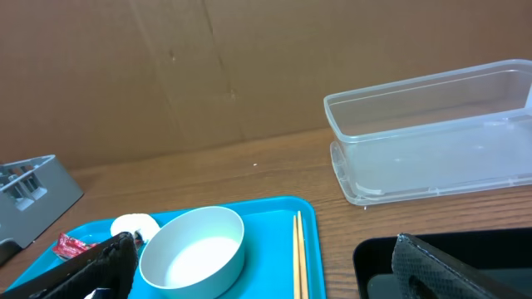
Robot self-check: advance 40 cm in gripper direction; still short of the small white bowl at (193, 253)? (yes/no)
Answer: no
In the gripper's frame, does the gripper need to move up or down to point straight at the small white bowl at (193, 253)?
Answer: down
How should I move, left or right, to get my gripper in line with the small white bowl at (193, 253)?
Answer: left
